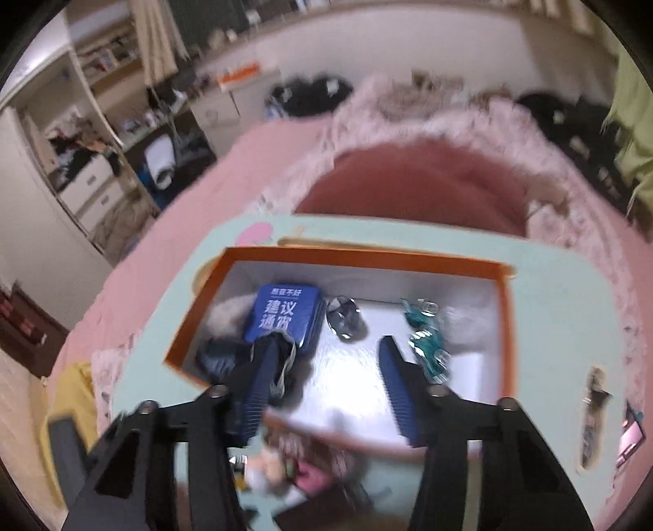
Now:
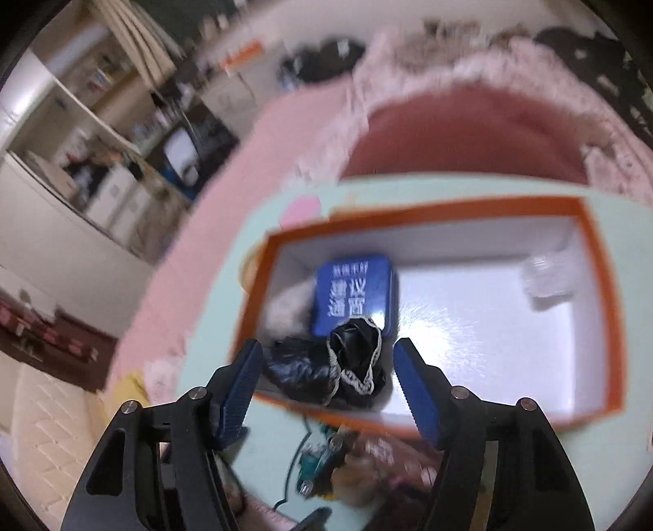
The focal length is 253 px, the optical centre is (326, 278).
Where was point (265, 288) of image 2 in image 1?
[213, 294]
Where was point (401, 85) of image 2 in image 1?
[375, 131]
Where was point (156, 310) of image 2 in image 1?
[109, 307]
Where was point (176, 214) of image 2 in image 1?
[143, 217]
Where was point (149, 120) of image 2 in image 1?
[139, 118]
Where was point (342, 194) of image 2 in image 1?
[293, 226]
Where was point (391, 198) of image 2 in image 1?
[334, 235]
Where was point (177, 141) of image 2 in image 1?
[160, 144]
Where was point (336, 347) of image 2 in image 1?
[258, 353]
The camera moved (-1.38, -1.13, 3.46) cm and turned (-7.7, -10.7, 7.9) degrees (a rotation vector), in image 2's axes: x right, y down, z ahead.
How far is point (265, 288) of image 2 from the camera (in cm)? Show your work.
Match in image 1: (213, 294)
Lens distortion: too large to triangulate
Depth ~ 20.1 cm
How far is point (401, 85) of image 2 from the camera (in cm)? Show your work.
Match in image 1: (375, 131)
Lens distortion: too large to triangulate
Depth ~ 56.0 cm
